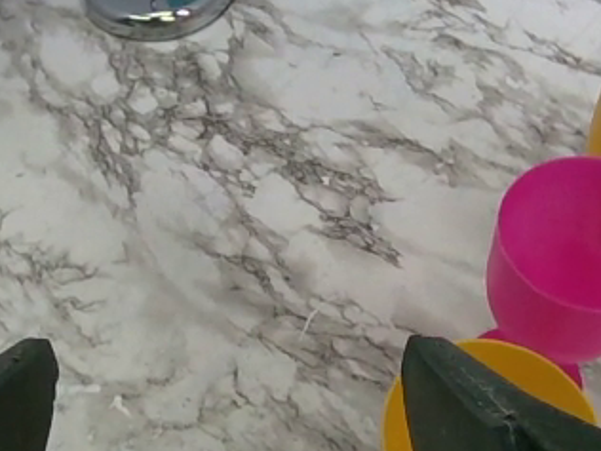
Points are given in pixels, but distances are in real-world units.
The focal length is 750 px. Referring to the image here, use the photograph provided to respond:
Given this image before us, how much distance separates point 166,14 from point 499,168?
31.6 cm

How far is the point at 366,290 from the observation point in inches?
20.19

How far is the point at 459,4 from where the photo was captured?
0.679 m

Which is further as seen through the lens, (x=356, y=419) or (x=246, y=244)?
(x=246, y=244)

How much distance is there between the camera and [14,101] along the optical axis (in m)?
0.633

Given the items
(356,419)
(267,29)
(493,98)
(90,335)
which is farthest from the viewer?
(267,29)

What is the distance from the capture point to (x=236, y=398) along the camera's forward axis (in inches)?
18.51

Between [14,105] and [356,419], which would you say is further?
[14,105]

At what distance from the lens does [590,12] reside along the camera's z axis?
2.187 ft

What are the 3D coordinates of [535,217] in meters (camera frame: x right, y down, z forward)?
(0.115, -0.003, 0.374)

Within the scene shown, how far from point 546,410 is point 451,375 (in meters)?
0.018

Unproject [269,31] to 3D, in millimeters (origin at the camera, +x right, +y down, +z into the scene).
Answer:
(-28, -171, 668)

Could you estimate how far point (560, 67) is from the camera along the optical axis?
0.628 meters

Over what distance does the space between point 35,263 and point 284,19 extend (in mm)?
309

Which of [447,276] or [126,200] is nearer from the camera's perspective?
[447,276]

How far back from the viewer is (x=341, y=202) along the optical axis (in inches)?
21.93

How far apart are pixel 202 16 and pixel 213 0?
19mm

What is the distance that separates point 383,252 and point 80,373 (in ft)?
0.729

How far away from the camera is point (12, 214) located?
0.563 metres

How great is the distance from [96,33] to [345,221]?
0.307 metres

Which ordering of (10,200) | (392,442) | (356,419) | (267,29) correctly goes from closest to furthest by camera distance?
(392,442)
(356,419)
(10,200)
(267,29)

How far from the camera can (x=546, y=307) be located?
328 mm

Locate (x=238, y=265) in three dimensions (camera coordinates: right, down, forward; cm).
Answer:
(-4.4, 2.8, 52.8)
